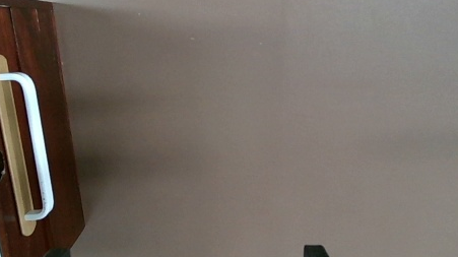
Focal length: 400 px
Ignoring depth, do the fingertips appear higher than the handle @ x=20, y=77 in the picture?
no
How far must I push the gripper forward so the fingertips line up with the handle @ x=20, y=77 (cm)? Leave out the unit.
28.1
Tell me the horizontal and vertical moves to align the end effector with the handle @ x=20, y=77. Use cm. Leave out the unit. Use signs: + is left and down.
[19.9, -4.0]
